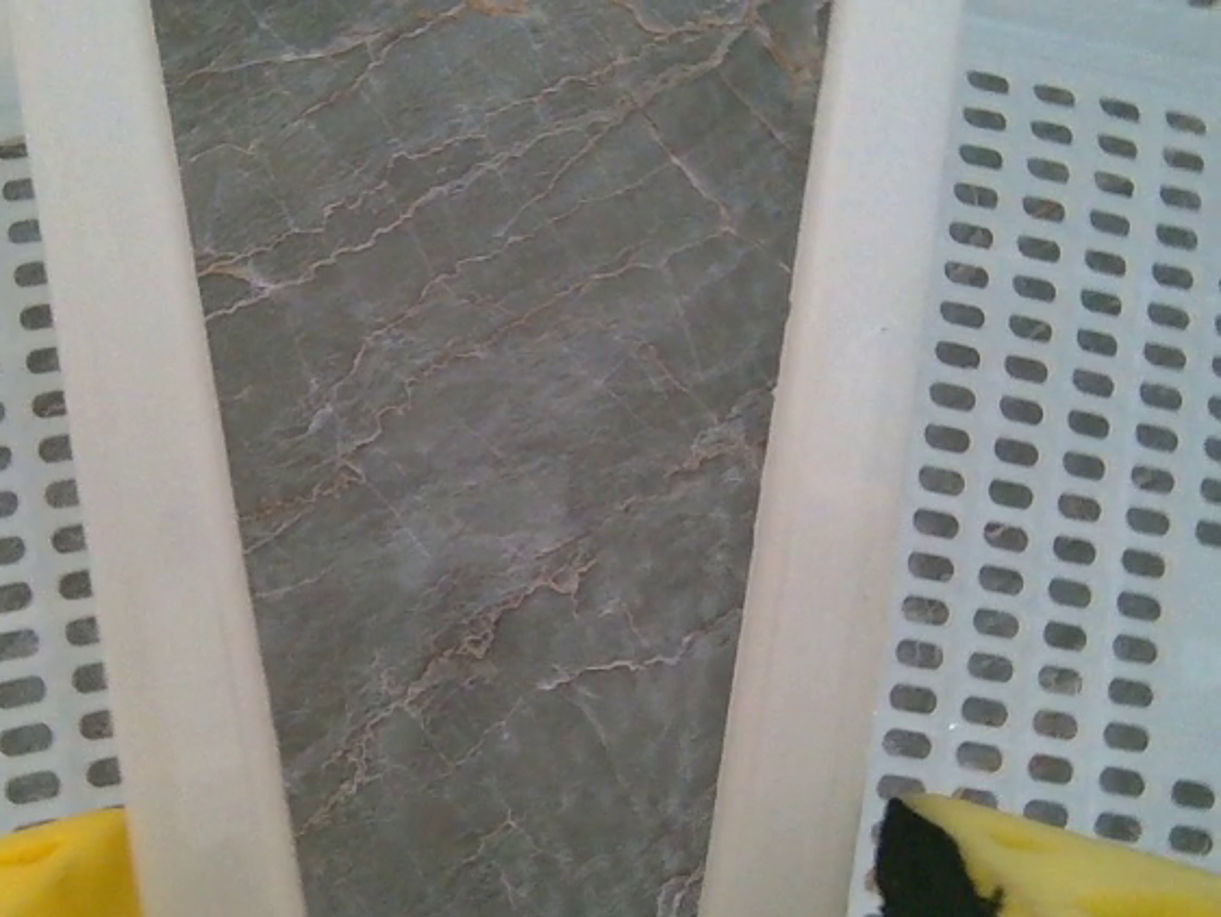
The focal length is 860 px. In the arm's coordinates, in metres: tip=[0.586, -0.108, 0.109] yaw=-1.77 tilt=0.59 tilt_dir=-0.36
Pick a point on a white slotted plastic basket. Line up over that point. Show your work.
White slotted plastic basket: pixel (987, 587)
Where the gripper would land: (488, 747)
Gap right in the image ≈ 0.108 m
Gap up in the image ≈ 0.032 m
Image right, in the arm's axes = (cos(yaw), sin(yaw)) = (cos(-1.77), sin(-1.77)) = (-0.198, -0.980)
Image up, in the arm's axes = (-sin(yaw), cos(yaw)) = (0.980, -0.198)
Move = gap right × image right + gap up × image up = 0.108 × (-0.198, -0.980) + 0.032 × (0.980, -0.198) = (0.010, -0.112) m
Goal = tip + move = (0.586, -0.108) + (0.010, -0.112) = (0.596, -0.220) m
Distance to move = √(0.010² + (-0.112)²) = 0.112 m
Lined up already (within 0.02 m)? 0.112 ≥ 0.02, so no
